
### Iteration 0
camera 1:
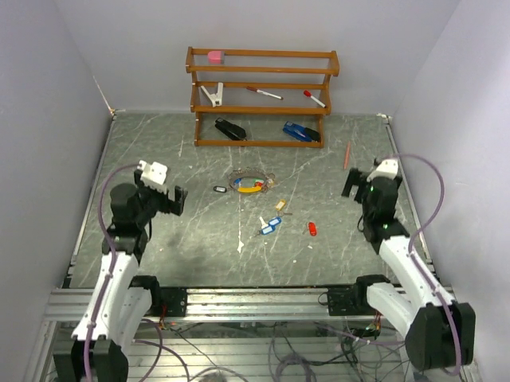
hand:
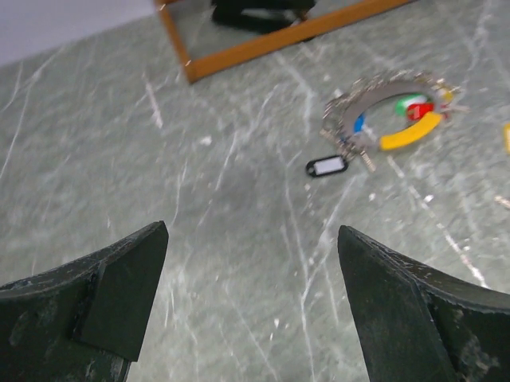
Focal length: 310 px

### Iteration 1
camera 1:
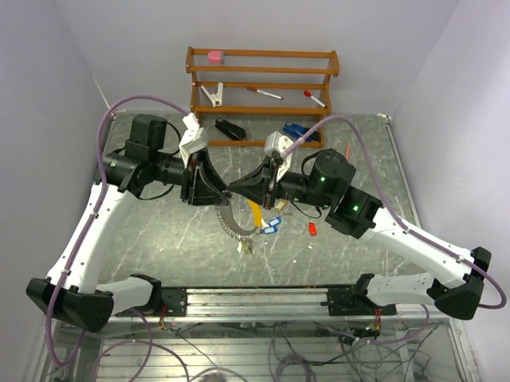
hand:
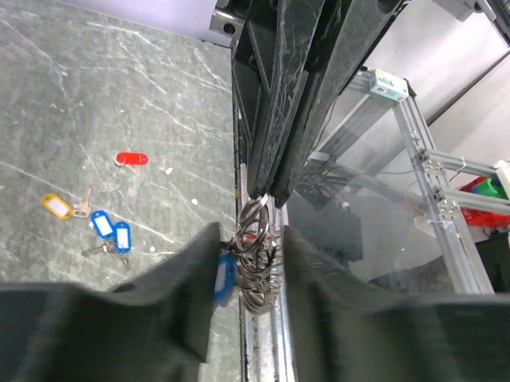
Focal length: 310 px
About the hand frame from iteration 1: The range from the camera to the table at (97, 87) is 0.570 m.
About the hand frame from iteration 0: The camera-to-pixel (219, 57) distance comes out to 0.407 m.
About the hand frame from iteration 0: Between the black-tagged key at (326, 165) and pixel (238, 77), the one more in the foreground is the black-tagged key at (326, 165).
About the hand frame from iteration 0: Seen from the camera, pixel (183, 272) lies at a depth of 0.317 m.
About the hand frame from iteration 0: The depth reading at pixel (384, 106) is 0.387 m.
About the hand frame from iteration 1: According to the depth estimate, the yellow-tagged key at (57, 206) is 0.447 m from the camera.
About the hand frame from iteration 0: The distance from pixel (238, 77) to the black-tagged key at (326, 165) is 0.178 m.
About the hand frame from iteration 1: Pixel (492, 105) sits 1.182 m from the camera.
